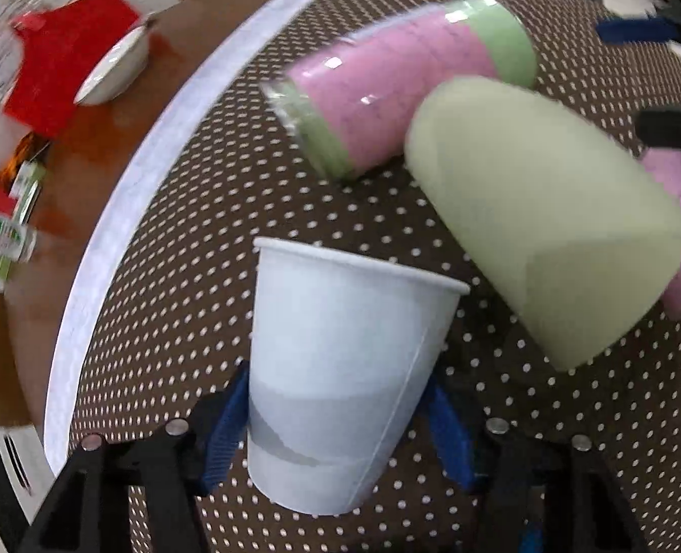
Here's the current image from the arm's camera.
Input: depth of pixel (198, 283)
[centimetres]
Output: 18.5 cm.
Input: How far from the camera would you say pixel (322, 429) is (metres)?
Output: 0.078 m.
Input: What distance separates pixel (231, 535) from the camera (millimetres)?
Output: 138 mm.
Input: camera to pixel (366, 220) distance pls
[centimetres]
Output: 16.1 cm.
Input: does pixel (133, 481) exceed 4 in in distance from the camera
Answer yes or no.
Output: No.
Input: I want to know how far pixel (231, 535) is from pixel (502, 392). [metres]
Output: 0.183 m.
